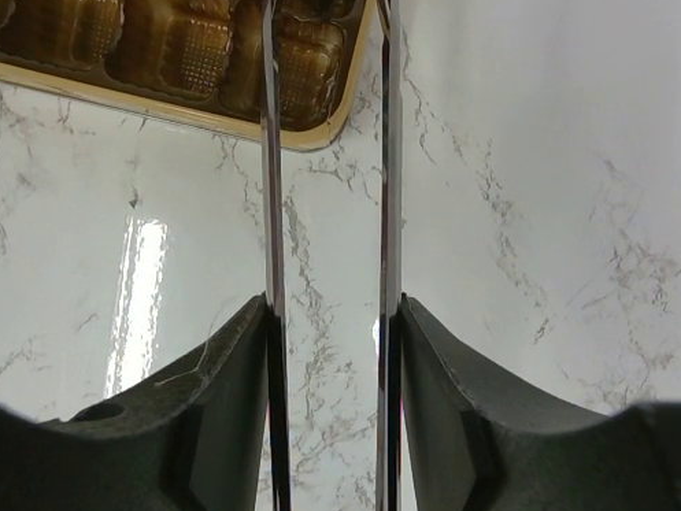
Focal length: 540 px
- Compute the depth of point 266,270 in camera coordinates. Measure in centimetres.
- 25.4 cm
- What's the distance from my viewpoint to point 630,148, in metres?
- 0.252 m
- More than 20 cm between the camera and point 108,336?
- yes
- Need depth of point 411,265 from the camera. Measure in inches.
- 10.1 in
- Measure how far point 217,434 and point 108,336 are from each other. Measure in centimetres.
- 19.9 cm
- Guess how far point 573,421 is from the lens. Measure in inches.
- 2.6 in
